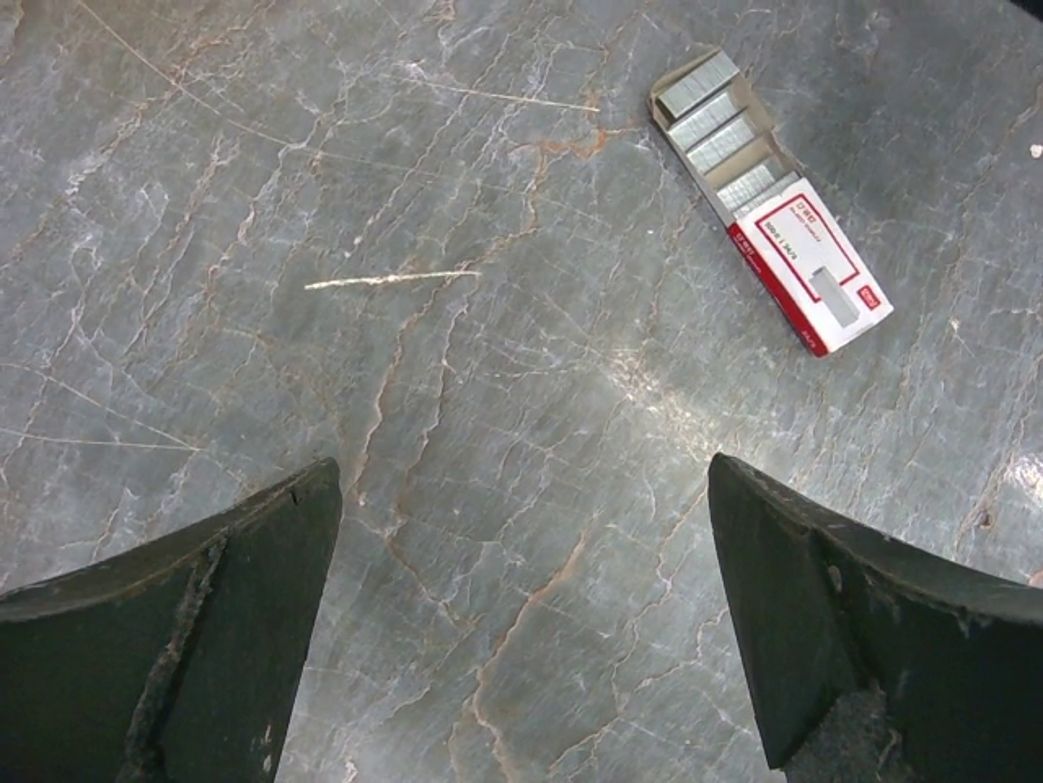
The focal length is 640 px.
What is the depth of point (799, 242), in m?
0.267
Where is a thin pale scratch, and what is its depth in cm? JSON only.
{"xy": [426, 276], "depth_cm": 26.0}
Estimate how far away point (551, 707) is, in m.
0.254
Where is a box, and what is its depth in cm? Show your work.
Location: (708, 113)
Edge pixels: (679, 69), (856, 337)
Size in pixels = sqrt((856 - 679)**2 + (337 - 69)**2) = 321 px
Physical size ~ 13.7 cm
Depth = focal length * physical size / size in pixels = 640 * 13.7 / 321 = 27.3 cm
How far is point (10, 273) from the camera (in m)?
0.239
